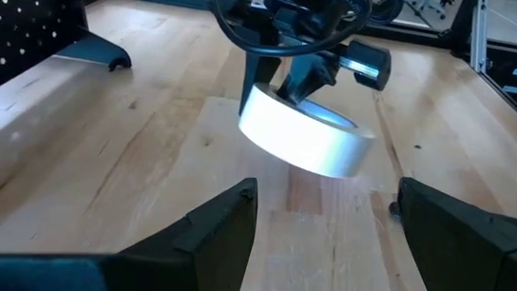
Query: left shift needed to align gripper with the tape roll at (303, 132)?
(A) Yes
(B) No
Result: A
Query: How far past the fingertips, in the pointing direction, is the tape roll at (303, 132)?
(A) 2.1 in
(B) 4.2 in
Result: B
